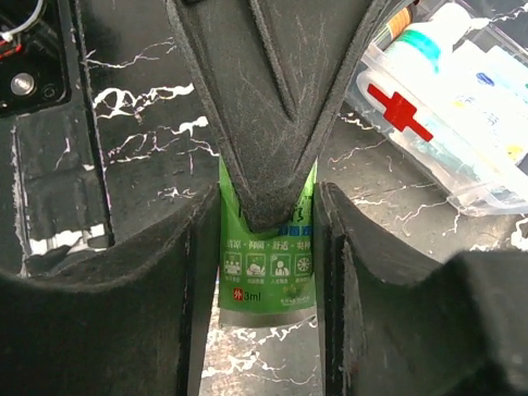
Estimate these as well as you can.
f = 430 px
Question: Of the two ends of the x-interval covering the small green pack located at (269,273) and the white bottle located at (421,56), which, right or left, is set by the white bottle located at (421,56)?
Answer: right

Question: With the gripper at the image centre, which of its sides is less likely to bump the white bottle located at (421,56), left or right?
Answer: left

